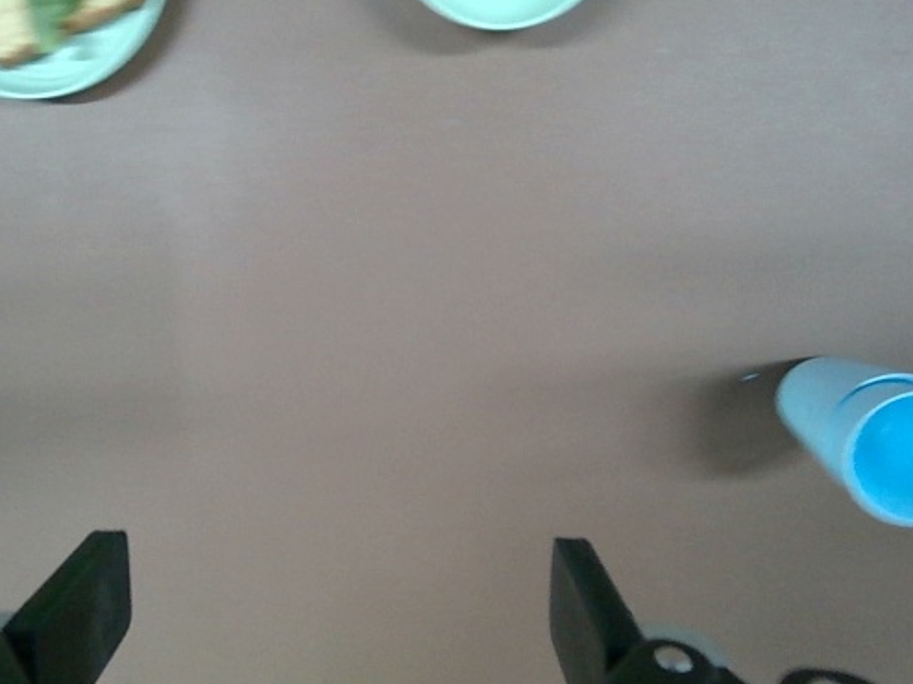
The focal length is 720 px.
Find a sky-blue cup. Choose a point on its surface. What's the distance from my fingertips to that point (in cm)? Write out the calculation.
Where the fingertips would meet: pixel (341, 576), depth ≈ 16.4 cm
Sky-blue cup: pixel (888, 431), depth ≈ 45.5 cm
Forward = object depth - fingertip depth = 45.5 - 16.4 = 29.1 cm
Right of the fingertips ≈ 33.2 cm
Down from the fingertips ≈ 1.9 cm
Total distance = √(forward² + right² + down²) = √(29.1² + 33.2² + 1.9²) = 44.2 cm
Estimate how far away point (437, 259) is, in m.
0.503
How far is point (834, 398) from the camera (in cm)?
43.2
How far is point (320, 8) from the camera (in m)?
0.479
